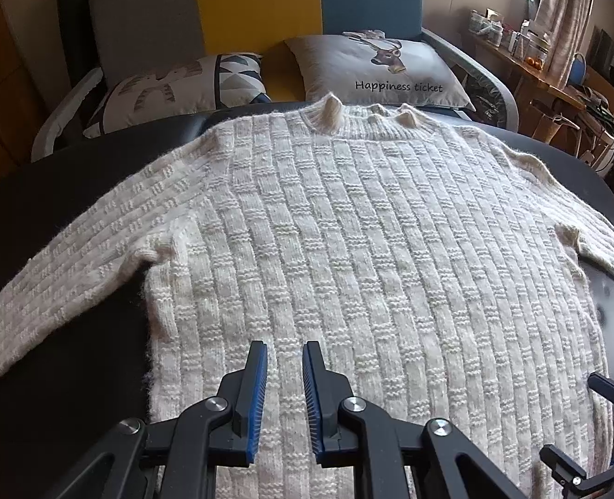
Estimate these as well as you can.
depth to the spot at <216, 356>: 171 millimeters.
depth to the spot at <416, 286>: 209 millimeters.
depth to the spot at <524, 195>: 281 millimeters.
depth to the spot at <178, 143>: 312 millimeters.
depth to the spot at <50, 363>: 158 millimeters.
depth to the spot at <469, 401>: 157 millimeters.
